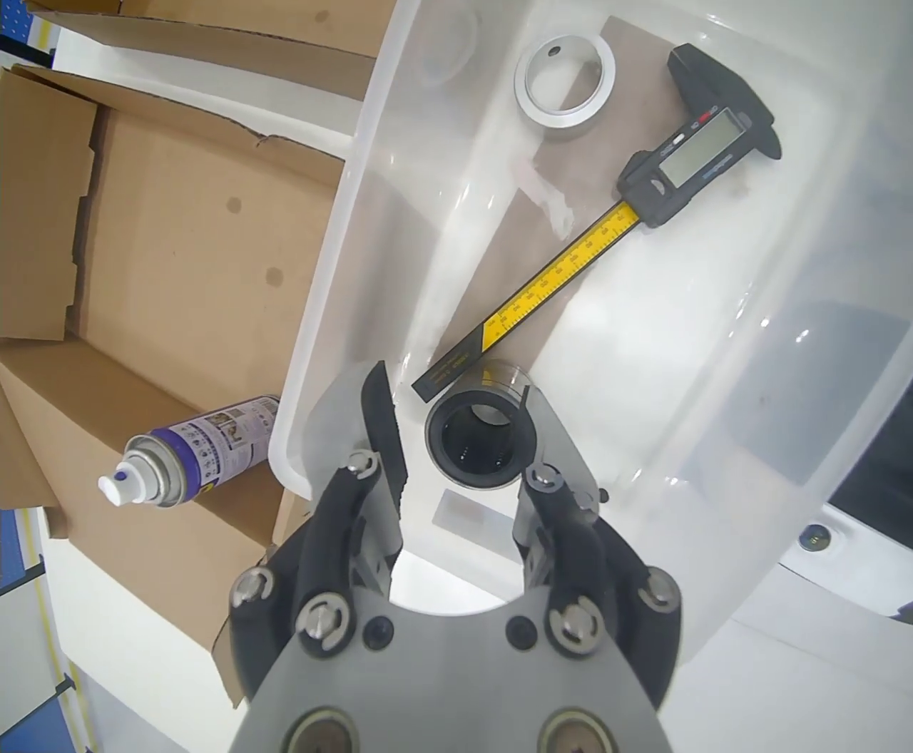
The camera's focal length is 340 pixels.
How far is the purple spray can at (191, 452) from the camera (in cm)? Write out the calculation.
Actual size ≈ 4.1 cm
Endpoints: (182, 421), (203, 492)
Apparent size = √((203 - 182)² + (492 - 421)²) = 74 px
Depth = focal length × actual size / apparent size = 340 × 4.1 / 74 = 18.8 cm
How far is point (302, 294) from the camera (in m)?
0.234
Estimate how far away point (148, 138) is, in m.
0.236
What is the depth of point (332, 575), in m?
0.069
